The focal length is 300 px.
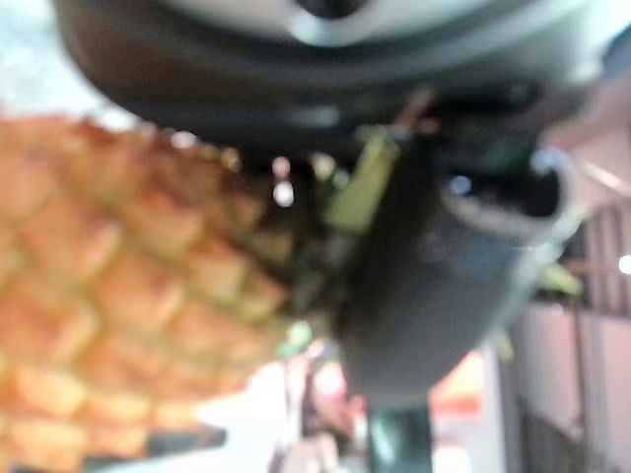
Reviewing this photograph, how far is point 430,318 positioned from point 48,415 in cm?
9.7

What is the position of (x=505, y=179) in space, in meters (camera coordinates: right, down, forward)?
(0.036, -0.014, 0.061)

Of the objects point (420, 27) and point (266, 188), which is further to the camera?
point (266, 188)

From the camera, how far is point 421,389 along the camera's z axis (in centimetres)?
9.3

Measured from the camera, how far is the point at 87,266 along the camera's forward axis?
2.86 inches

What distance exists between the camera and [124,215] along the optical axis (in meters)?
0.074

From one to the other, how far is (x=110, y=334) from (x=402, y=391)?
0.083 metres

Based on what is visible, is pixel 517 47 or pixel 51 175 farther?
pixel 51 175

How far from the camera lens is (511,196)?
0.201ft

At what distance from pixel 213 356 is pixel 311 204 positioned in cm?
5.1

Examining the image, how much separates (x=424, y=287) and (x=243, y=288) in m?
0.048

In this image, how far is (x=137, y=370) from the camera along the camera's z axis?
78 millimetres

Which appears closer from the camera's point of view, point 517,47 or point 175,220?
point 517,47

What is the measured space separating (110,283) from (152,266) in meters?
0.011

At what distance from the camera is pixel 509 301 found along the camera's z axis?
0.214 feet

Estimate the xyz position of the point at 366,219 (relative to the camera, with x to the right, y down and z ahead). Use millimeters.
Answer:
(9, -7, 76)

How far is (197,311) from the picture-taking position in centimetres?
7.8

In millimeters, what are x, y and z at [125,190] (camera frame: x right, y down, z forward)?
(-51, -14, 75)

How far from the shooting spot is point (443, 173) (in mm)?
54

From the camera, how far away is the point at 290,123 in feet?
0.204

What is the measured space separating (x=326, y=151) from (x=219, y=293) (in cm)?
4.6
